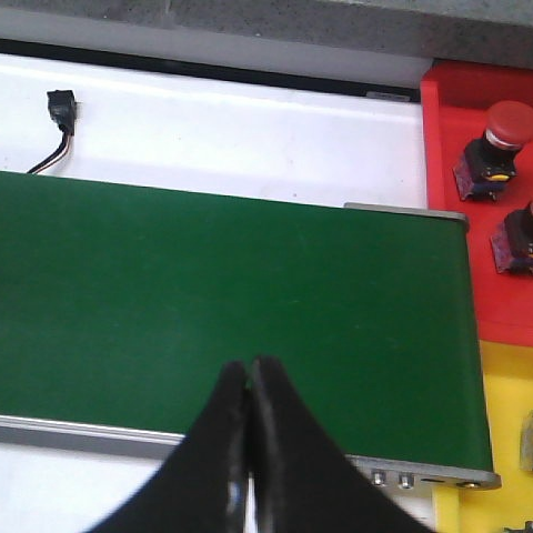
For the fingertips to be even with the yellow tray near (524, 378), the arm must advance 21.1 cm.
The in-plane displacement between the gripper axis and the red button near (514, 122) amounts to 17.4 cm right and 2.3 cm up.
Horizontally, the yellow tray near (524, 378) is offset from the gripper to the right.
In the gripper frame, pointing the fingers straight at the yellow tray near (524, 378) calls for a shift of 17.5 cm right and 13.1 cm down.
